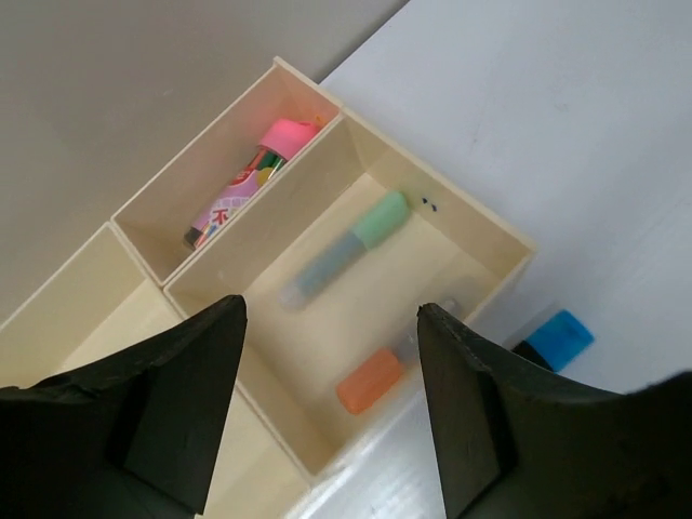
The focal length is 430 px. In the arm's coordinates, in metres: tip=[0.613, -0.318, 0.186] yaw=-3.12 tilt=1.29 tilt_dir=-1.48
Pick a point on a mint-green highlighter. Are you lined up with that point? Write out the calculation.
Mint-green highlighter: at (378, 224)
Going straight down, the gripper lands at: (386, 369)
Error right in the image ≈ -0.002 m
Error up in the image ≈ 0.104 m
Image right, in the arm's axes = (cos(yaw), sin(yaw)) = (cos(-3.12), sin(-3.12)) = (-1.000, -0.022)
Image up, in the arm's axes = (-sin(yaw), cos(yaw)) = (0.022, -1.000)
Move = error right × image right + error up × image up = -0.002 × (-1.000, -0.022) + 0.104 × (0.022, -1.000) = (0.004, -0.104) m
Goal = tip + move = (0.613, -0.318) + (0.004, -0.104) = (0.617, -0.422) m
Length of the move = √(0.004² + (-0.104)²) = 0.104 m
Lined up (within 0.02 m)? 0.104 ≥ 0.02, so no
